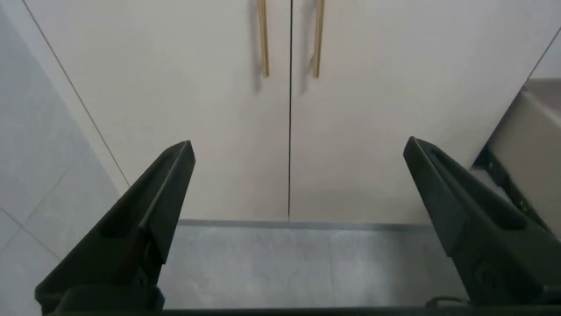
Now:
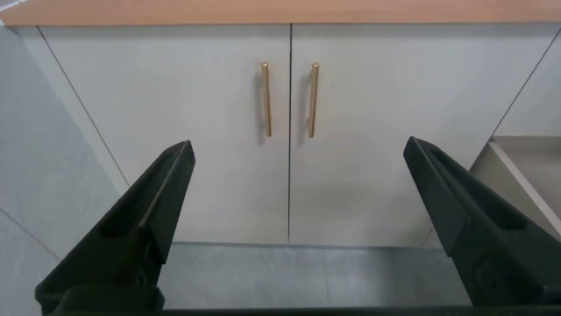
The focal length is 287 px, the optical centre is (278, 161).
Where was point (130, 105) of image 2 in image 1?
[103, 41]
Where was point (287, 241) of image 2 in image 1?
[288, 219]
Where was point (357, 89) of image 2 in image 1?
[370, 17]
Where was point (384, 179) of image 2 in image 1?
[398, 140]
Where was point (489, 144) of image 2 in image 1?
[522, 93]
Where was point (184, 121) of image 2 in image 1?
[167, 62]
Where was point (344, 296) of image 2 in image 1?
[350, 280]
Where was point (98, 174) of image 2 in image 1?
[71, 131]
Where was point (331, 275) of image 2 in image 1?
[336, 258]
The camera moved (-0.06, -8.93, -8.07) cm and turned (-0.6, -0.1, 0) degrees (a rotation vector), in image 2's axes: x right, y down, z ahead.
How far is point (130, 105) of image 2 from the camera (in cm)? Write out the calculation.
In image 1: (103, 41)
Lens distortion: small
Corrected for the turn = (103, 41) rotated by (0.6, 0.1, 0) degrees = (103, 38)
Parallax in y = 38 - 105 = -67 px
Pixels from centre = 38 - 161 = -123 px
Depth = (focal length × move down - pixels from centre × move ahead) / parallax = (287 × (-8.93) - (-123) × (-8.07)) / (-67) = (-2562.91 - 992.61) / (-67) = -3555.52 / (-67) = 53.1 cm
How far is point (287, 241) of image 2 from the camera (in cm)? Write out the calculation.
In image 1: (288, 219)
Lens distortion: small
Corrected for the turn = (288, 219) rotated by (0.6, 0.1, 0) degrees = (288, 216)
Parallax in y = 216 - 241 = -25 px
Pixels from centre = 216 - 161 = 55 px
Depth = (focal length × move down - pixels from centre × move ahead) / parallax = (287 × (-8.93) - 55 × (-8.07)) / (-25) = (-2562.91 - (-443.85)) / (-25) = -2119.06 / (-25) = 84.8 cm
